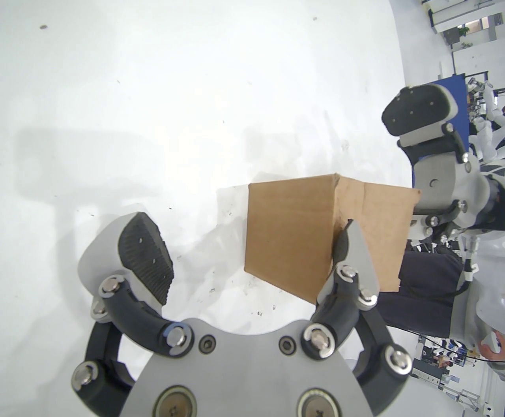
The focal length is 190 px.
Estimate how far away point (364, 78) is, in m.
0.31
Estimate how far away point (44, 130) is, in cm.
8.7
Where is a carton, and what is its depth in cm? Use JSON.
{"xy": [288, 236], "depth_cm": 13.3}
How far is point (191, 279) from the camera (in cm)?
14.2
